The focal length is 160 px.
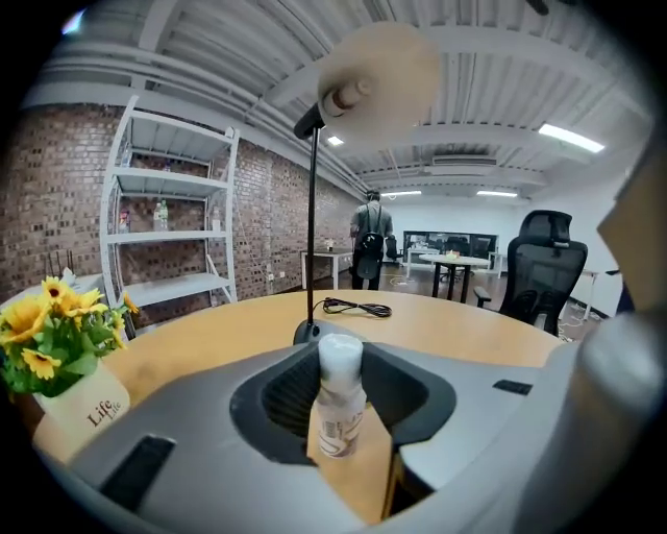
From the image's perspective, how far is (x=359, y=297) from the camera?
22.02 inches

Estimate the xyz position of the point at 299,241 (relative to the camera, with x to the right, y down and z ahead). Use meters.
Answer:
(-0.697, -0.388, 2.890)

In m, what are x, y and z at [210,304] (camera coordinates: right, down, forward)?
(-1.526, 0.507, 1.560)

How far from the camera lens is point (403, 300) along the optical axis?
20.47 inches

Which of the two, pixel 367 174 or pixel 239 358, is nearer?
pixel 239 358

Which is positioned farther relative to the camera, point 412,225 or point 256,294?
point 412,225

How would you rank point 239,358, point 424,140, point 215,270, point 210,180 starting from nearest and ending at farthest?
point 239,358
point 210,180
point 215,270
point 424,140

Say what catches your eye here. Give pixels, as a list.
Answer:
- white bottle (339, 412)

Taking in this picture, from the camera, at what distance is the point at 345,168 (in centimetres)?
316.5

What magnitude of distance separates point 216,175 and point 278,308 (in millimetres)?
2043

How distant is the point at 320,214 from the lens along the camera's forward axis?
11.080 feet

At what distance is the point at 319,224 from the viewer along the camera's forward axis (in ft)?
11.09

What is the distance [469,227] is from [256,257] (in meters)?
5.73

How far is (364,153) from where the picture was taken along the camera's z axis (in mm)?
3129

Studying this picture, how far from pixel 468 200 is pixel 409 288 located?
11.915 feet

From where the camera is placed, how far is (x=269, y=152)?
208.7 cm

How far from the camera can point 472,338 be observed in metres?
0.27

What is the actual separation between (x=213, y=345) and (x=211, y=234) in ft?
3.91
